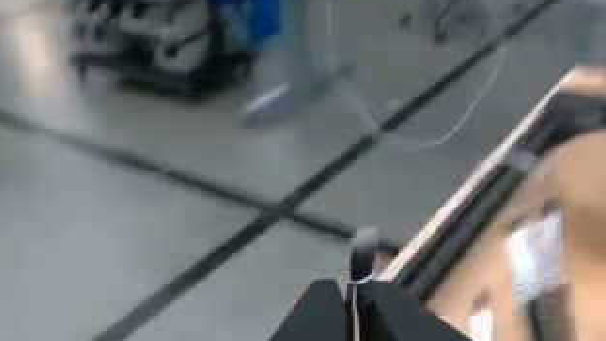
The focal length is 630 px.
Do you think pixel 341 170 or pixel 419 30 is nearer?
pixel 341 170

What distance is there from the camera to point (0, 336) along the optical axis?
156.9 cm

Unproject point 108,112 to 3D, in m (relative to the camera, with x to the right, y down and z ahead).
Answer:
(-0.856, -0.254, 2.783)

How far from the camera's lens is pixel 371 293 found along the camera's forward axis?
9.8cm

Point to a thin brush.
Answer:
(363, 265)

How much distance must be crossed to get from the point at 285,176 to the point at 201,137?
0.49 metres

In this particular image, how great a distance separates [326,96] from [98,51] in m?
1.18

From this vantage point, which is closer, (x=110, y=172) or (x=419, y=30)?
(x=110, y=172)

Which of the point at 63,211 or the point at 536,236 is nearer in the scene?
the point at 536,236

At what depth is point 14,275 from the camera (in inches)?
70.49

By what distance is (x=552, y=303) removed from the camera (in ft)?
0.88

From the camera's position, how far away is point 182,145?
8.021ft

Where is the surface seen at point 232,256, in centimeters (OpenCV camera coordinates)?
(-20.0, 24.5, 178.5)

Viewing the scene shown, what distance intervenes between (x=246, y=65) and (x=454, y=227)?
2.75 metres

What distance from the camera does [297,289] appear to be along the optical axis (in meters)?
1.63

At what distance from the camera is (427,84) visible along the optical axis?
2709 mm

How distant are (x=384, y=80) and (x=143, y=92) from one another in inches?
43.84

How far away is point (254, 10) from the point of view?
10.243 feet
